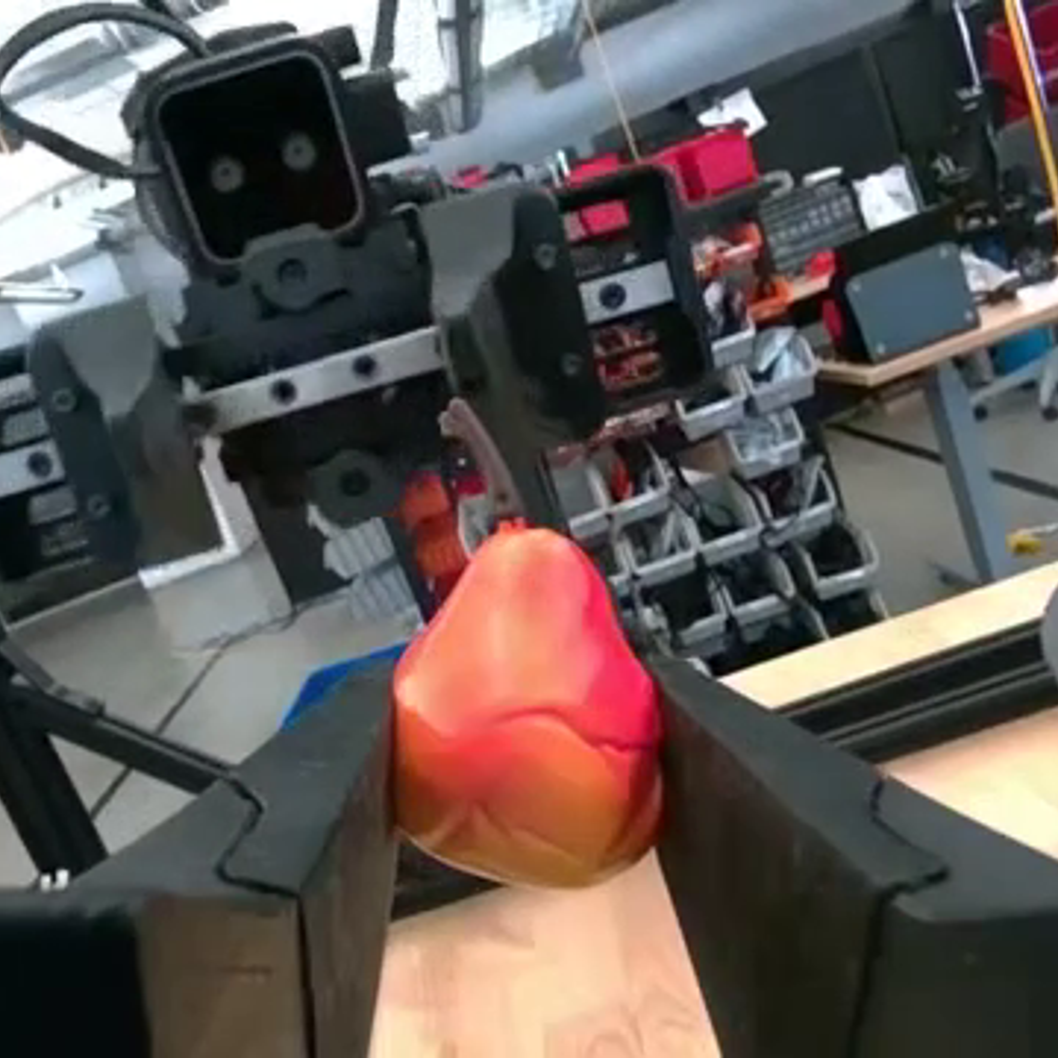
Prompt: Looking at the picture, what's the actual width of the small orange-red fruit at column 527, row 706?
Response: 2.7 cm

